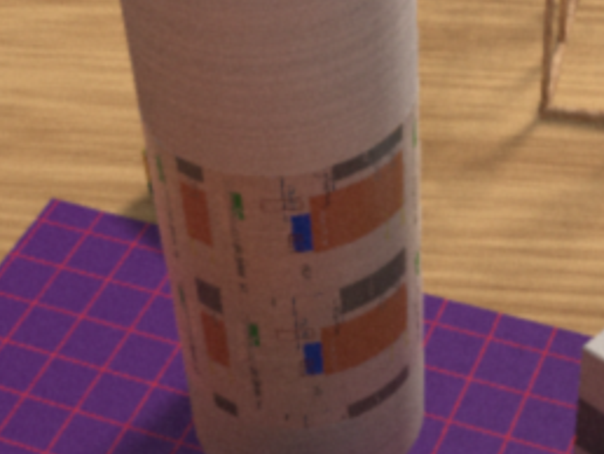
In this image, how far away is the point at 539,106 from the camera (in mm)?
717

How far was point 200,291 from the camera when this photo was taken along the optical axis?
1.677ft

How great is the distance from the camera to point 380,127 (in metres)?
0.468

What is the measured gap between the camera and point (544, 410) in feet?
1.941

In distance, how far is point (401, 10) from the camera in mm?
452

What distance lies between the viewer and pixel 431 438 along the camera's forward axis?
0.585 metres
